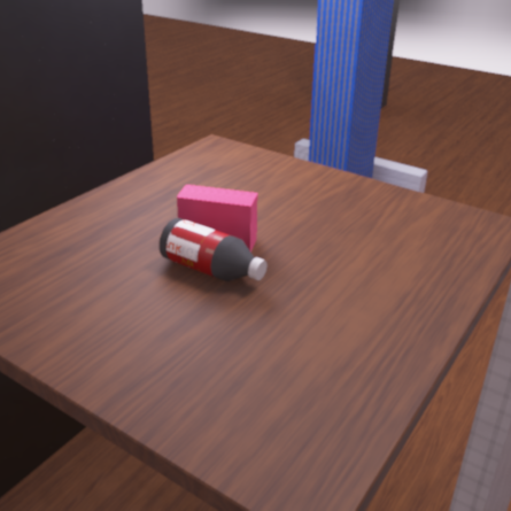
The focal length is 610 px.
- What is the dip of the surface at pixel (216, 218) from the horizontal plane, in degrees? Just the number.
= 90
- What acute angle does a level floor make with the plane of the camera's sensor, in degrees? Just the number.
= 58
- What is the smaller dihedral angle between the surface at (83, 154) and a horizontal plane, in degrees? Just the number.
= 90
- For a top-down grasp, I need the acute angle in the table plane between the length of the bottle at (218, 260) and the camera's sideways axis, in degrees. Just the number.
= 32
